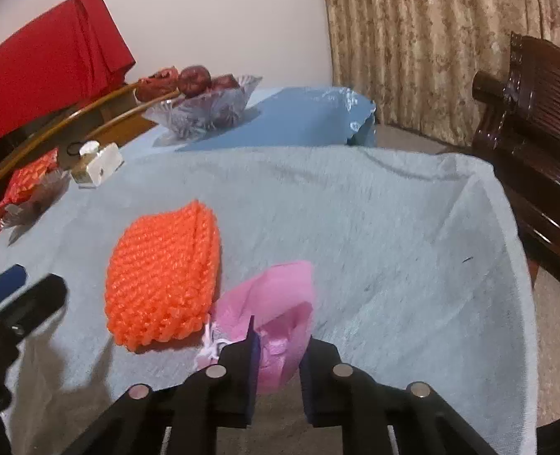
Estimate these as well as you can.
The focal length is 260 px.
Operator: Estimate the distance between the camera and the spot at [176, 96]. (Unit: centimetres) Digits only.
Robot: 106.6
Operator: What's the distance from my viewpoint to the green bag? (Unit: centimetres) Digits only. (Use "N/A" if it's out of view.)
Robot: N/A
Operator: Estimate depth: the spot at [208, 346]. (Unit: centimetres) Digits only.
Robot: 11.7
Operator: Where in the image do you see a pink crumpled wrapper, and how far from the camera (in centimetres)? (Use "N/A" if it's out of view.)
Robot: [274, 307], 9.7 centimetres
